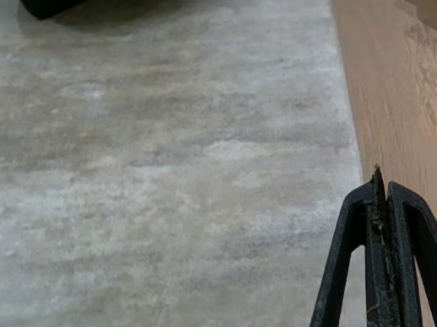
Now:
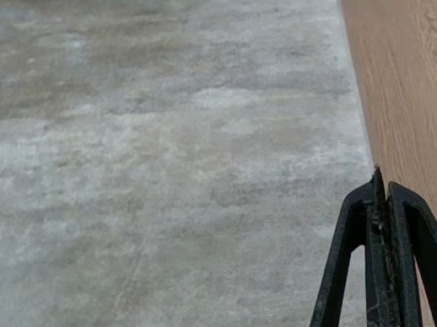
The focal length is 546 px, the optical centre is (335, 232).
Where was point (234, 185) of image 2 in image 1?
[244, 238]
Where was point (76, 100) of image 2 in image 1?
[98, 152]
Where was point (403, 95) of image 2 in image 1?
[398, 149]
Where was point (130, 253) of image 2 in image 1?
[153, 303]
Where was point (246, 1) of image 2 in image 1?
[253, 50]
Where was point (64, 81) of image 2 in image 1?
[86, 132]
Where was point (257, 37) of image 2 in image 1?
[264, 88]
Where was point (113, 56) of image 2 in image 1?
[131, 108]
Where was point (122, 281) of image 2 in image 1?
out of view
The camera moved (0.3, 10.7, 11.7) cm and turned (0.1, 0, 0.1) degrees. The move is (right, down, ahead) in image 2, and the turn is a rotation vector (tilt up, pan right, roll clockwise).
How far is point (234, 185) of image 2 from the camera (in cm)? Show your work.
Match in image 1: (244, 238)
Lens distortion: small
Without the rotation = (244, 238) rotated by (-0.1, 0, -0.1) degrees = (244, 239)
Parallax in y = 239 - 185 = 54 px
Pixels from centre = 239 - 232 = 7 px
Depth = (focal length × move down - pixels from centre × move ahead) / parallax = (546 × 10.7 - 7 × 11.7) / 54 = (5842.2 - 81.9) / 54 = 5760.3 / 54 = 106.7 cm
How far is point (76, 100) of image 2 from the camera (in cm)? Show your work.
Match in image 1: (98, 152)
Lens distortion: small
Without the rotation = (98, 152) rotated by (-0.1, 0, -0.1) degrees = (98, 153)
Parallax in y = 153 - 100 = 53 px
Pixels from centre = 153 - 232 = -79 px
Depth = (focal length × move down - pixels from centre × move ahead) / parallax = (546 × 10.7 - (-79) × 11.7) / 53 = (5842.2 - (-924.3)) / 53 = 6766.5 / 53 = 127.7 cm
